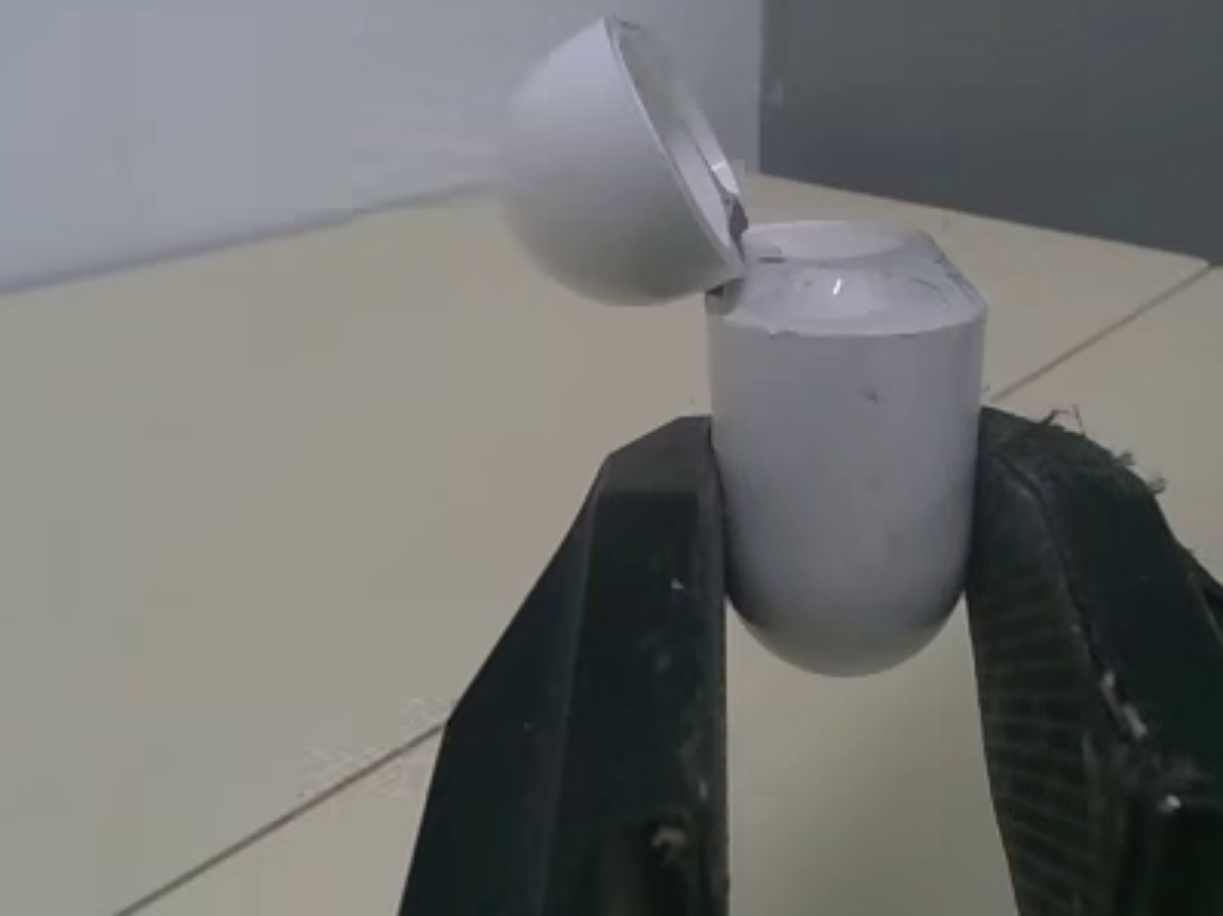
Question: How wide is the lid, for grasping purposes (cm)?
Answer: 1.7 centimeters

